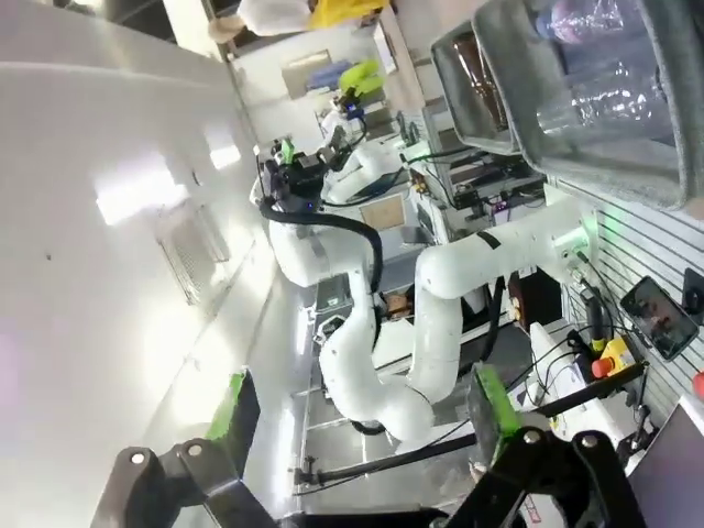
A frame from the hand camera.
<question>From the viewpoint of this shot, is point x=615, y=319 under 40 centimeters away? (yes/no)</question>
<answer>No.</answer>
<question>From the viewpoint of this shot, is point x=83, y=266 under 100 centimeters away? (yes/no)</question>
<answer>No.</answer>
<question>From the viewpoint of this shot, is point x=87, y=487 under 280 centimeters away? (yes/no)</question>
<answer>Yes.</answer>
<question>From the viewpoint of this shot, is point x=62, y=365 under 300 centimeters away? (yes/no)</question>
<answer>Yes.</answer>
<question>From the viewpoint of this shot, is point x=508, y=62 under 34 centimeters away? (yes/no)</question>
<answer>No.</answer>
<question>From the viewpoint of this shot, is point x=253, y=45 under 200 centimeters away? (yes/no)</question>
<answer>No.</answer>
